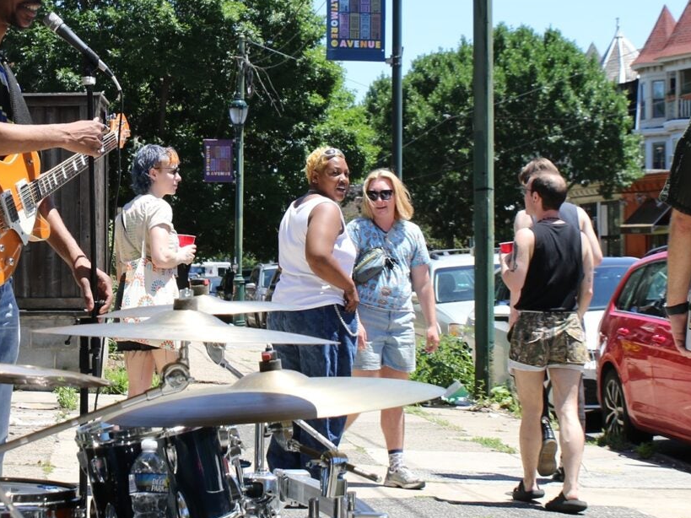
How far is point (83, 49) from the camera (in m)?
5.281
